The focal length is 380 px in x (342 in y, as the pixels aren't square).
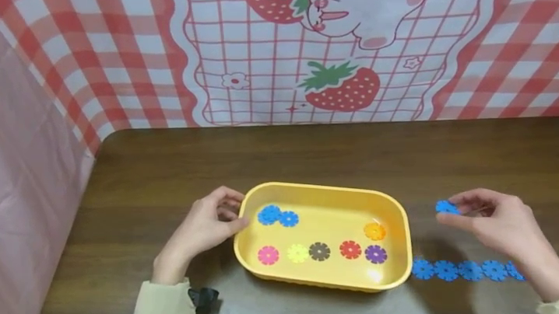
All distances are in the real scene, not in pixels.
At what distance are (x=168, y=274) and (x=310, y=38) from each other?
415 millimetres

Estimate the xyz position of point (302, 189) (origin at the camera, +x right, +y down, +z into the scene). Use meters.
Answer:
(0.038, 0.059, 0.637)

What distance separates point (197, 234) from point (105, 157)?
0.328 meters

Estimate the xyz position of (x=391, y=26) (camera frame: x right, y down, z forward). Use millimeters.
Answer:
(160, -209, 554)

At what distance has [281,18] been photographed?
20.91 inches

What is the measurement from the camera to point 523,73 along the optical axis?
0.680m

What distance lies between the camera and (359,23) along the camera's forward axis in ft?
1.783

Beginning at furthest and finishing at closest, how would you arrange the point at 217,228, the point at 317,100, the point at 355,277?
the point at 317,100 → the point at 355,277 → the point at 217,228

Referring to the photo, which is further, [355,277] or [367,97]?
[367,97]

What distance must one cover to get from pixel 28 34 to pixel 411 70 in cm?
58.8

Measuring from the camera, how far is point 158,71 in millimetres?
627

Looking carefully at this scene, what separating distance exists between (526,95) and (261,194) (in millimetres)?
528

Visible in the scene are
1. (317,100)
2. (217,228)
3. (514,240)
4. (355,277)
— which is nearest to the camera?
(514,240)

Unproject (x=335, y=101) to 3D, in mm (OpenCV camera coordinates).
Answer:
(103, -113, 708)

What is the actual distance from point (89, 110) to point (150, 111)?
113 millimetres

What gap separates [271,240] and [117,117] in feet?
1.343

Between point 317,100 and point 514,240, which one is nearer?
point 514,240

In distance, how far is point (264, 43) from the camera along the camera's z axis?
22.53 inches

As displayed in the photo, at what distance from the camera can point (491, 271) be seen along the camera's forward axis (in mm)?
589

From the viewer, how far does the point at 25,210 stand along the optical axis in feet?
1.595

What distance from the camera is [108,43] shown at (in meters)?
0.569

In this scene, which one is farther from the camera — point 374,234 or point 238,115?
point 238,115

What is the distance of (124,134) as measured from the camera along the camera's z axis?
75.8 centimetres
